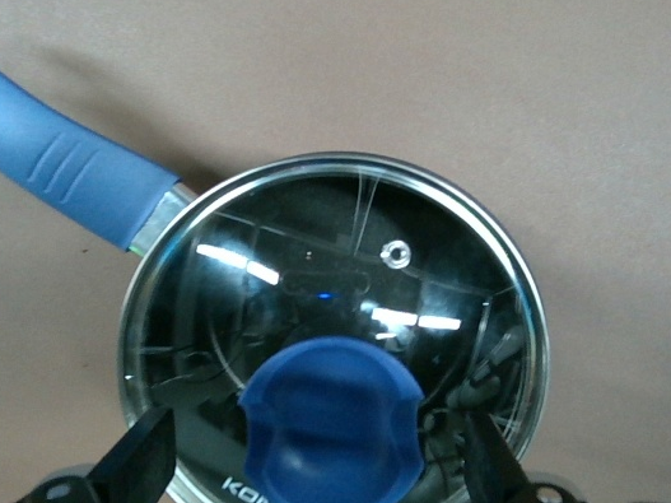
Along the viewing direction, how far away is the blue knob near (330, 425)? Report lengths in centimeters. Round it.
It's 15 cm away.
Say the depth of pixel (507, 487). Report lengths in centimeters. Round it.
Close to 11 cm.
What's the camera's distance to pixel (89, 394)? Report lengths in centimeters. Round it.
I'd estimate 29 cm.
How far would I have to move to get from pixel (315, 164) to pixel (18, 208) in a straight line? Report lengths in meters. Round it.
0.19 m or so.
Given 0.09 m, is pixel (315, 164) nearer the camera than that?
no
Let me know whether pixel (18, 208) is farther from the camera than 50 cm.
no
